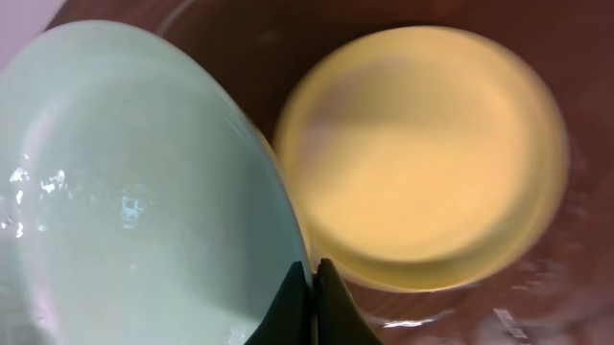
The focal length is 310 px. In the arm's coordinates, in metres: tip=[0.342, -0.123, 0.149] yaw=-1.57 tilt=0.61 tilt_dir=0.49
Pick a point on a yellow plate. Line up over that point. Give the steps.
Yellow plate: pixel (420, 147)
Spot straight below the gripper: (368, 234)
Offset right in the picture ≈ 0.041 m
Offset up in the picture ≈ 0.066 m
Picture right, in the arm's axes = (cos(yaw), sin(yaw)) = (cos(-1.57), sin(-1.57)) = (0.001, -1.000)
Picture up, in the arm's axes = (-sin(yaw), cos(yaw)) = (1.000, 0.001)
Move = offset right × picture right + offset up × picture up = 0.041 × (0.001, -1.000) + 0.066 × (1.000, 0.001) = (0.066, -0.041) m
New position = tip + move = (0.342, -0.123) + (0.066, -0.041) = (0.408, -0.164) m
Distance to move = √(0.066² + (-0.041)²) = 0.078 m
Already lined up (within 0.02 m)? 0.078 ≥ 0.02, so no
